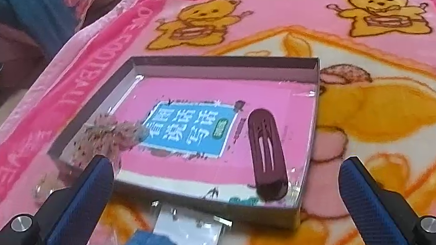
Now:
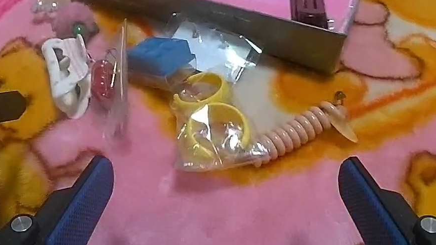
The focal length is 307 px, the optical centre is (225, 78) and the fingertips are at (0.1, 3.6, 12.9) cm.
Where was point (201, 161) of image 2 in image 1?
out of view
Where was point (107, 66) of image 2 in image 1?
out of view
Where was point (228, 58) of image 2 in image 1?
[204, 237]
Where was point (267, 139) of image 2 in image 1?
out of view
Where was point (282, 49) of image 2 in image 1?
[248, 220]
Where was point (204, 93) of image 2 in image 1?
out of view
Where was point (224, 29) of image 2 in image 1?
[198, 210]
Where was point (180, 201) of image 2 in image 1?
out of view
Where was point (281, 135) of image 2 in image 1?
out of view
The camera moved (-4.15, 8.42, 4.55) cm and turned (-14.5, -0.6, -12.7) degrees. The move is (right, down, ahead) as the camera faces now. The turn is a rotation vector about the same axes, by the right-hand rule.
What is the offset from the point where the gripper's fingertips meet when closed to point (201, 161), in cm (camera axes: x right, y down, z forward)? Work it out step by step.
In image 1: out of view, so can't triangulate
Depth by eye ≈ 15.9 cm
Right of the camera = (x - centre x) · depth / focal length = (201 - 225) · 15.9 / 307 = -1.2 cm
Down from the camera = (y - centre y) · depth / focal length = (161 - 78) · 15.9 / 307 = 4.3 cm
Offset = (right, down, depth) - fingertips = (-1.2, 4.3, 15.9) - (0.1, 3.6, 12.9) = (-1.3, 0.7, 3.0) cm
If I closed now, would that point be between the fingertips? no
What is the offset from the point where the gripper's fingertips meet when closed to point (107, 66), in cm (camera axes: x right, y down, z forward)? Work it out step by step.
In image 1: out of view, so can't triangulate
Depth by eye ≈ 19.8 cm
Right of the camera ≈ -8.0 cm
Down from the camera ≈ -0.8 cm
Offset = (right, down, depth) - fingertips = (-8.0, -0.8, 19.8) - (0.1, 3.6, 12.9) = (-8.1, -4.4, 6.9) cm
If I closed now, would that point be between the fingertips? no
